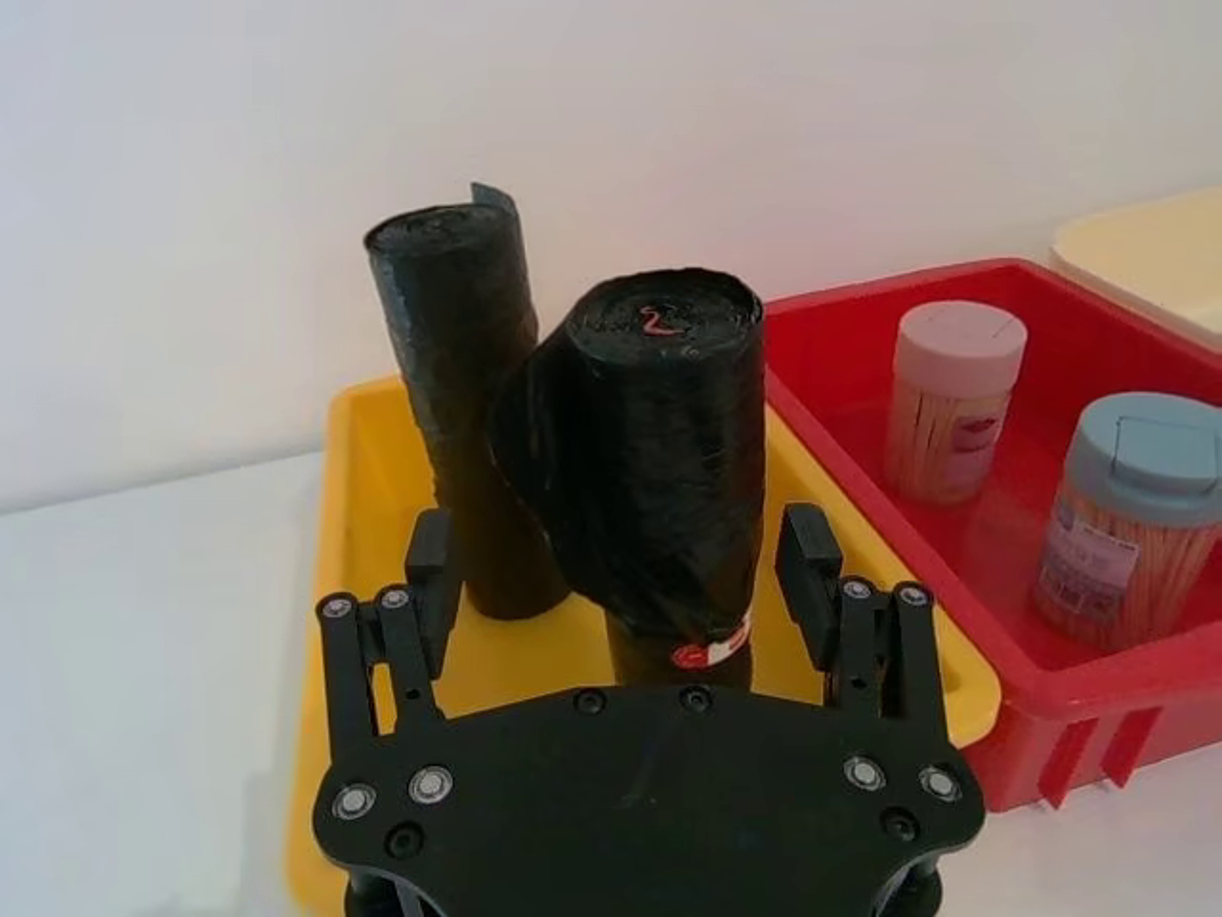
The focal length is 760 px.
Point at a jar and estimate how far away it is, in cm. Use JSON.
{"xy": [957, 348], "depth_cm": 29.7}
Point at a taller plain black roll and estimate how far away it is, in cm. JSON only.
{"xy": [631, 421], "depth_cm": 14.7}
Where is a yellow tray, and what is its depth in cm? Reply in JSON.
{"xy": [379, 478], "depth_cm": 36.0}
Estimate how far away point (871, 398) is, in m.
0.41
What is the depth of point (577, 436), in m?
0.16
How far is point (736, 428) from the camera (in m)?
0.15
